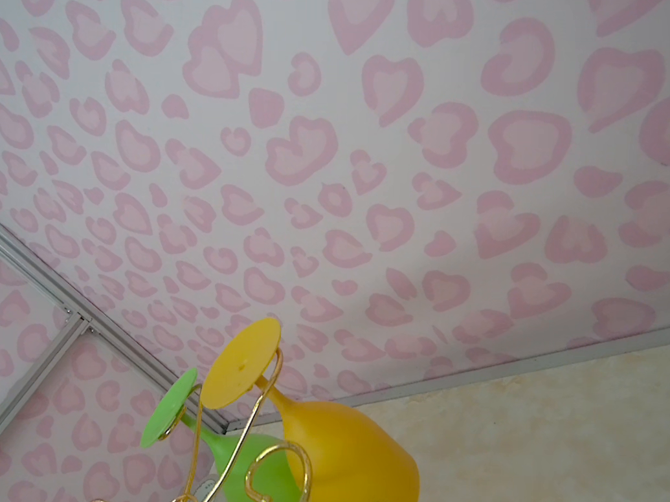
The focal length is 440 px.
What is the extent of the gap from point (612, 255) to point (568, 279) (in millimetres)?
47

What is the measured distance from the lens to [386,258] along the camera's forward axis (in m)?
0.579

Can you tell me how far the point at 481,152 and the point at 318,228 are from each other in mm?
206

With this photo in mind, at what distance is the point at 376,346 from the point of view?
0.684 meters

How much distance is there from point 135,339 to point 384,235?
0.610 metres

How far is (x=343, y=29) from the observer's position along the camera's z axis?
1.430ft

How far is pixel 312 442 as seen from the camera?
306 mm

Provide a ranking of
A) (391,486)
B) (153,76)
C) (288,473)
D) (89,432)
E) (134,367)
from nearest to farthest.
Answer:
(391,486), (288,473), (153,76), (89,432), (134,367)

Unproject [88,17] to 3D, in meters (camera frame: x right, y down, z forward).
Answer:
(-0.290, -0.256, 0.486)

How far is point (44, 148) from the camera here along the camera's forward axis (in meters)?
0.617

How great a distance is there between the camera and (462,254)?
548mm

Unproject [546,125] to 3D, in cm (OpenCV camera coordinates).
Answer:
(18.7, -10.5, 44.6)

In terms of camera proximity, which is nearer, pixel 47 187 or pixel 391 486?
pixel 391 486

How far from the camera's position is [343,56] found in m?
0.450

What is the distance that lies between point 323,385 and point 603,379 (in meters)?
0.417

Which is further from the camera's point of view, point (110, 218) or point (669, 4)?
point (110, 218)

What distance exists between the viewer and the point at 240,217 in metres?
0.603

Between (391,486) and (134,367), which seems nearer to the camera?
(391,486)

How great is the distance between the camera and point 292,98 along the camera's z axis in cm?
48.6

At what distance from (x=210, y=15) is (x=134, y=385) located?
714 millimetres

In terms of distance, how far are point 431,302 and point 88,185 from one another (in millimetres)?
539

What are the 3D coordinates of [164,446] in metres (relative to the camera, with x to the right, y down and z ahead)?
(-0.373, 0.399, 0.871)

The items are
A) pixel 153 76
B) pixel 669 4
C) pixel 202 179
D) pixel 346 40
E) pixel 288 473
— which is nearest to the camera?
pixel 288 473
